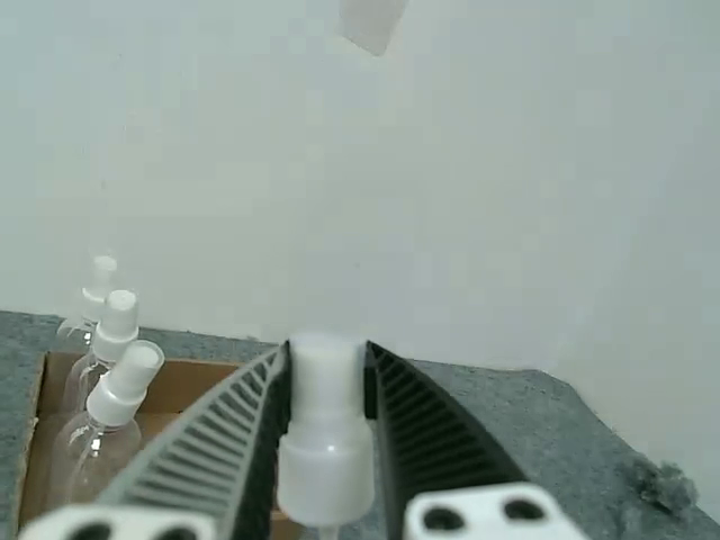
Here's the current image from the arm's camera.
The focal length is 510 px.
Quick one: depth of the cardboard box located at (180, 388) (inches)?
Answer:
16.0 inches.
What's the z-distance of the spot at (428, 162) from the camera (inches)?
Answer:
20.6 inches.
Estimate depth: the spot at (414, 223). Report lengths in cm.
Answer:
55.1 centimeters.
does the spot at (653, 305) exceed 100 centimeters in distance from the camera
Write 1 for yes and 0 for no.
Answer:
0
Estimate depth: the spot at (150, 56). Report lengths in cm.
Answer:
39.9 centimeters.
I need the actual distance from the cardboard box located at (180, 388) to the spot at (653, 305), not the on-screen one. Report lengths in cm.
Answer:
57.1 centimeters.
